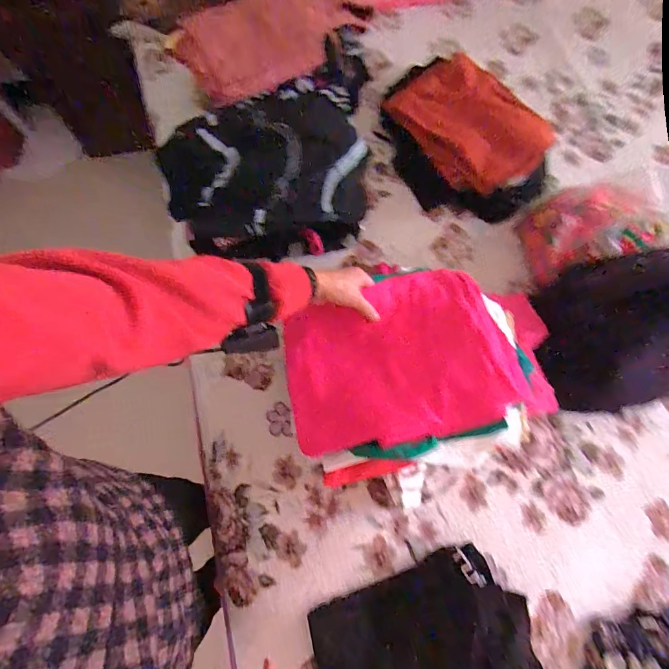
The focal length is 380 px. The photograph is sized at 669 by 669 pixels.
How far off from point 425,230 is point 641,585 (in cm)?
70.3

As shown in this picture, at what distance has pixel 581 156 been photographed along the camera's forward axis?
2.731ft

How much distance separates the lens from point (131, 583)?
0.279 metres

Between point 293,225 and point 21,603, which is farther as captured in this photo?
point 293,225

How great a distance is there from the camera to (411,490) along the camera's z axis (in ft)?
1.971

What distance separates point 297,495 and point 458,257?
54.5cm

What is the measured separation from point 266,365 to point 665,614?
0.737 m

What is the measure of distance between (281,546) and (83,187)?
0.650m

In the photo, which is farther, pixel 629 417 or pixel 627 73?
pixel 627 73

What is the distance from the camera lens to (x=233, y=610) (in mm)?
589

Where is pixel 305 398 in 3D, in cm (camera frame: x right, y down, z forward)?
(-3.9, 8.7, 51.4)

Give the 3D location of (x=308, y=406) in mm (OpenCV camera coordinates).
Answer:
(-35, 98, 512)

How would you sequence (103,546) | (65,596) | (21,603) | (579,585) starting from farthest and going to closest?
(579,585), (103,546), (65,596), (21,603)

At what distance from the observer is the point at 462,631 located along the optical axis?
1.768 feet

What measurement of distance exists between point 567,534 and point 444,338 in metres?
0.397

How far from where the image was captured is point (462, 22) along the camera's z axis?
3.023 feet

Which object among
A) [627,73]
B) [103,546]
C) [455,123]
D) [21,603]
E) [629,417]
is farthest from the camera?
[627,73]

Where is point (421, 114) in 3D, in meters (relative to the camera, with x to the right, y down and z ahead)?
(0.174, -0.438, 0.755)

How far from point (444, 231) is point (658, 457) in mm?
552

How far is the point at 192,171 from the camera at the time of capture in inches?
25.94

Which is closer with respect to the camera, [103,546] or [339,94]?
[103,546]

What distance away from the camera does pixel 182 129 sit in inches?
26.41

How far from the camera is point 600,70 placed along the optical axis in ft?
2.906
